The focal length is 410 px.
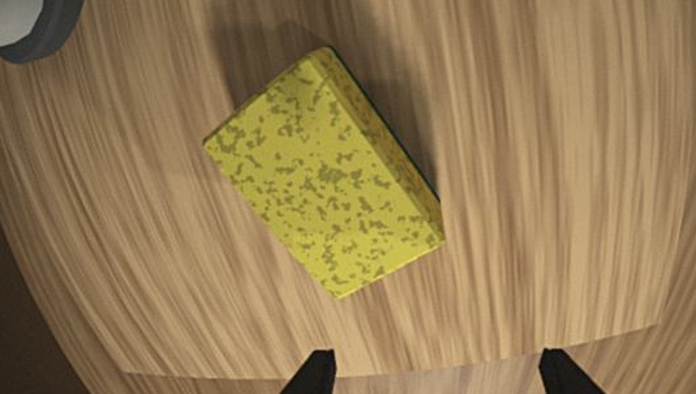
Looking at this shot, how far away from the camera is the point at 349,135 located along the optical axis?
14.4 centimetres

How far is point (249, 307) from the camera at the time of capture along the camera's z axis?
0.241 metres

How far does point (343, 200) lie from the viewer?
0.512 feet

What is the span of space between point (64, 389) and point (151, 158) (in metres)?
2.695

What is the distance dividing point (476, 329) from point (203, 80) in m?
0.201

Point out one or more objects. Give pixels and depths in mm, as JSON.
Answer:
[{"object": "sponge", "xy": [329, 175], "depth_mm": 153}]

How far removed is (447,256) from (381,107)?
8.4 centimetres

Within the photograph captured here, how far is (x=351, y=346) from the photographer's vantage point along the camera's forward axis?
0.244m

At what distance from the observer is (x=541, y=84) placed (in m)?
0.160

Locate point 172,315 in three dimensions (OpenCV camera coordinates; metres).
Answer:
(-0.123, 0.079, 0.257)

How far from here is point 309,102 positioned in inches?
5.57

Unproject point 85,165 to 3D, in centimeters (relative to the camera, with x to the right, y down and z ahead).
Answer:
(-16.2, -1.8, 21.6)

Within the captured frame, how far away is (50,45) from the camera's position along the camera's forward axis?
17.2 centimetres

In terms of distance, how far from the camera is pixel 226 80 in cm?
18.2

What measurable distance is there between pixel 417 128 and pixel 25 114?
24.9 centimetres
